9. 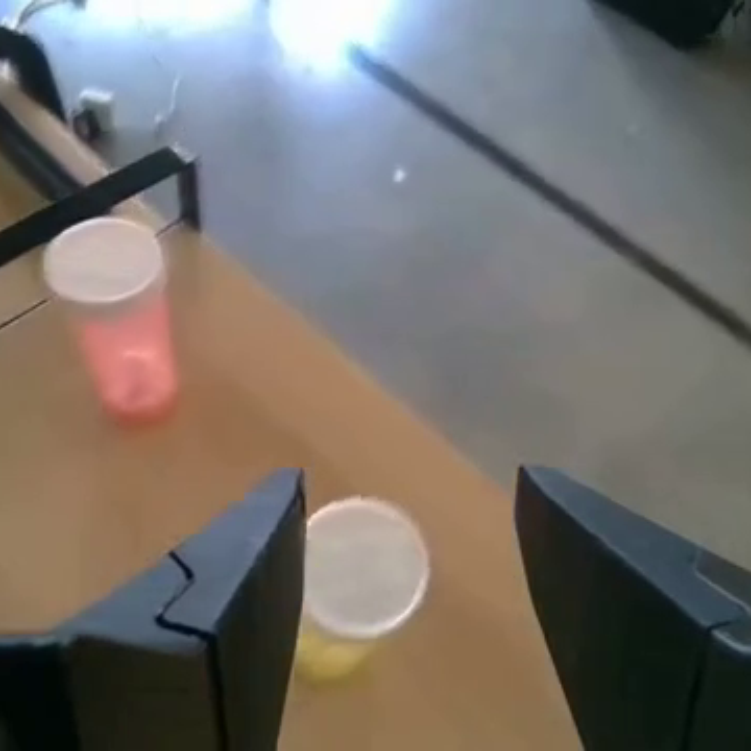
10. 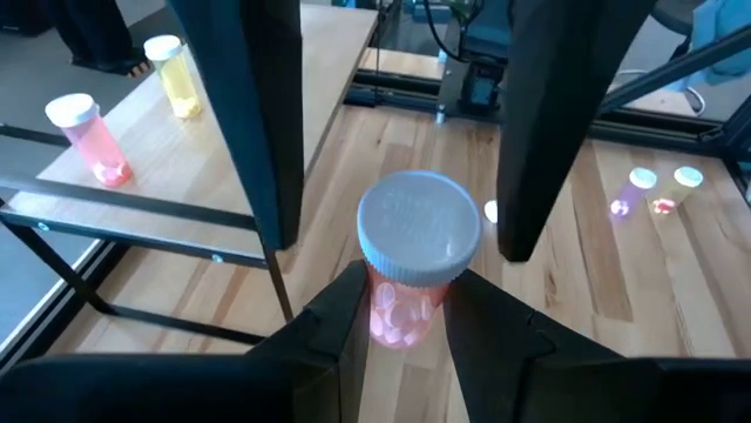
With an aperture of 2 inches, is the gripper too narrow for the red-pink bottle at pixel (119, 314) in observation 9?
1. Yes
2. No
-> 2. No
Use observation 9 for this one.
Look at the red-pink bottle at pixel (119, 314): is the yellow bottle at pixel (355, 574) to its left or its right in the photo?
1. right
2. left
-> 1. right
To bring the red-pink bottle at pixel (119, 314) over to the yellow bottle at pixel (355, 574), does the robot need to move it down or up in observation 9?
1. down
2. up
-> 1. down
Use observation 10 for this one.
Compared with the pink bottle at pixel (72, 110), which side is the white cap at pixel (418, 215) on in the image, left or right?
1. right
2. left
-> 1. right
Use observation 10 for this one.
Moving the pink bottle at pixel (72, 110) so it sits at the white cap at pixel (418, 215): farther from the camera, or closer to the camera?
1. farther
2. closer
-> 2. closer
